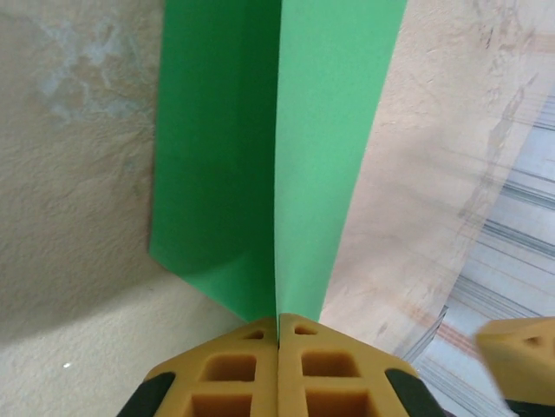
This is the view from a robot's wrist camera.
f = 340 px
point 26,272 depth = 7.1 centimetres
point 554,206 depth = 52.2 centimetres
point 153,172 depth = 8.3 centimetres
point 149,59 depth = 7.1 centimetres
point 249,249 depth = 9.3 centimetres
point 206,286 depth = 9.7 centimetres
